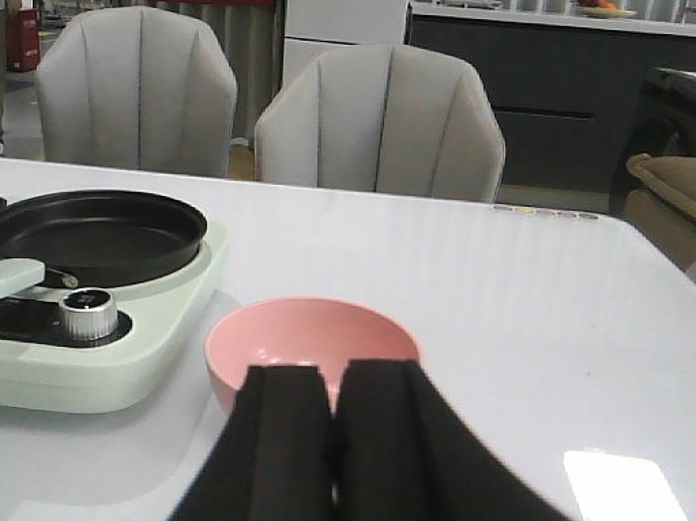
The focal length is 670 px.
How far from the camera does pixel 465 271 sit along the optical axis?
695 mm

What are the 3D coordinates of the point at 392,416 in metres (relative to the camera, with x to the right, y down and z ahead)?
(0.007, 0.023, 0.101)

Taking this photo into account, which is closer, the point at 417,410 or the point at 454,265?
the point at 417,410

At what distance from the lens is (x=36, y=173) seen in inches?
33.97

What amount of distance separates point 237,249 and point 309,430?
0.604 meters

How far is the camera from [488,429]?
1.482 feet

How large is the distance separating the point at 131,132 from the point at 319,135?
672mm

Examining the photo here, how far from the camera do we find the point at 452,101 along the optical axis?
1.294 meters

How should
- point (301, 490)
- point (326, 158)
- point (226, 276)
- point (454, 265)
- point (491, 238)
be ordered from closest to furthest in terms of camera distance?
point (301, 490) → point (226, 276) → point (454, 265) → point (491, 238) → point (326, 158)

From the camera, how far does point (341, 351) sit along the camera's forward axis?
458mm

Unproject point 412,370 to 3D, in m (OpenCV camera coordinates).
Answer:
(0.011, 0.018, 0.113)

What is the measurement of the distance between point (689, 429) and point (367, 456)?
45.7cm

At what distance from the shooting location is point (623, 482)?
1.374ft

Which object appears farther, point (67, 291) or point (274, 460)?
point (67, 291)

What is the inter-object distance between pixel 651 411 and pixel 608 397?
2.9 centimetres

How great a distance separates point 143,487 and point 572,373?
0.327 metres

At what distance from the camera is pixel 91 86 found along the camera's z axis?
1.674 meters

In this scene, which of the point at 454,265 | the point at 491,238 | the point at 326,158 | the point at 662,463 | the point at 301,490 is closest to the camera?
the point at 301,490

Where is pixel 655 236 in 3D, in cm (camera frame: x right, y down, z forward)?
(68.2, -5.6, 153.1)

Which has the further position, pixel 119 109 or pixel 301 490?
pixel 119 109

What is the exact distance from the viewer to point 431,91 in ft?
4.307

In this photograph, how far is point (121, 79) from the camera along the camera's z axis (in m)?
1.711

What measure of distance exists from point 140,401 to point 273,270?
238mm
